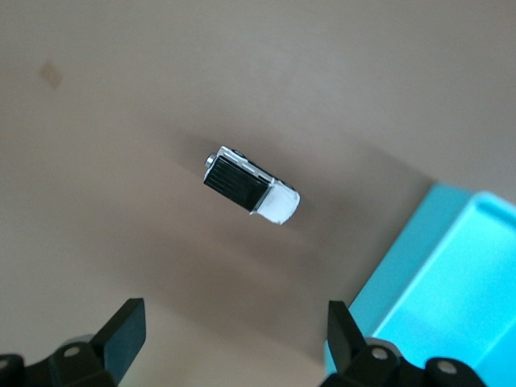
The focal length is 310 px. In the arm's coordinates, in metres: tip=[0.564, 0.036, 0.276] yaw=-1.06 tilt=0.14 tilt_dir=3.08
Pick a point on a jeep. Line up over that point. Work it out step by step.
Jeep: pixel (250, 185)
Going straight down, the gripper lands at: (263, 200)
Error right in the image ~ -0.015 m
Error up in the image ~ 0.019 m
Image right, in the arm's axes = (cos(yaw), sin(yaw)) = (cos(-1.06), sin(-1.06)) = (0.489, -0.872)
Image up, in the arm's axes = (-sin(yaw), cos(yaw)) = (0.872, 0.489)
Move = error right * image right + error up * image up = -0.015 * (0.489, -0.872) + 0.019 * (0.872, 0.489) = (0.009, 0.022) m
Goal = tip + move = (0.564, 0.036) + (0.009, 0.022) = (0.573, 0.058) m
Length of the move = sqrt(0.009**2 + 0.022**2) = 0.024 m
Lined up already (within 0.02 m)? 0.024 >= 0.02, so no
